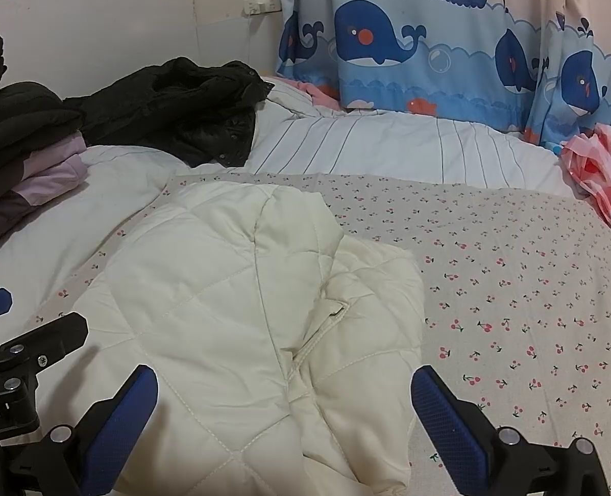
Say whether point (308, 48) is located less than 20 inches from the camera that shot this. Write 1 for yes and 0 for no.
0
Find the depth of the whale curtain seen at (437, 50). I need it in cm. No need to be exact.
77 centimeters
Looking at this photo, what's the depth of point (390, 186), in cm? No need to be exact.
59 centimeters
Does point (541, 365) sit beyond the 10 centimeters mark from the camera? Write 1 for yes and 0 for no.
1
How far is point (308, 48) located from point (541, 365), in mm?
1063 millimeters
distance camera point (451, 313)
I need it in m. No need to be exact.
0.29 meters
